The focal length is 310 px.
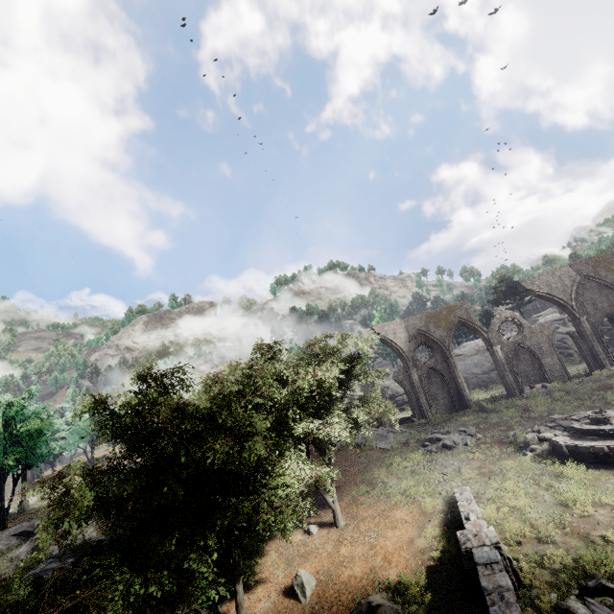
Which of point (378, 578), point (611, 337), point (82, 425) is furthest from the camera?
point (82, 425)

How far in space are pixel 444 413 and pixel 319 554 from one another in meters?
19.3

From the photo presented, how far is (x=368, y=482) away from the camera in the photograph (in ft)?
63.9

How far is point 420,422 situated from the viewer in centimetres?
2825

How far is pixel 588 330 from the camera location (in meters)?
27.6

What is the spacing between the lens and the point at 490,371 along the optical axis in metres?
39.9

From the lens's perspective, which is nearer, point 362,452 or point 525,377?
point 362,452

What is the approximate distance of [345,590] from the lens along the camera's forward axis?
1187 cm

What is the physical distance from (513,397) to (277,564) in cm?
2385

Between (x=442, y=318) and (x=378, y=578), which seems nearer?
(x=378, y=578)

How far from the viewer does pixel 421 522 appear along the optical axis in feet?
47.4

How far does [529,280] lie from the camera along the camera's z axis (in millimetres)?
29766

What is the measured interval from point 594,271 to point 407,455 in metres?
24.9

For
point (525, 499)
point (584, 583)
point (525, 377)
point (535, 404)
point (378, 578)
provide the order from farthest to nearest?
point (525, 377) → point (535, 404) → point (525, 499) → point (378, 578) → point (584, 583)

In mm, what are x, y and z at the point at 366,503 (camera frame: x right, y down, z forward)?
(3294, 10954, 17141)

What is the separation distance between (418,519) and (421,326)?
754 inches

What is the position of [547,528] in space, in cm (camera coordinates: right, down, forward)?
(946, 871, 1209)

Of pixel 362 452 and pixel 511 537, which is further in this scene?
pixel 362 452

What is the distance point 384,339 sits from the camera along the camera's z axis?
30.7 meters

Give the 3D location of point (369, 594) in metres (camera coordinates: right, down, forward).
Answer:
(2.32, 10.62, 11.34)

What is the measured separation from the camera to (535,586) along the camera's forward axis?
993cm

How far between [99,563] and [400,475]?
16.4 m

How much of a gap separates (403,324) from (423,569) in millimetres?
21871
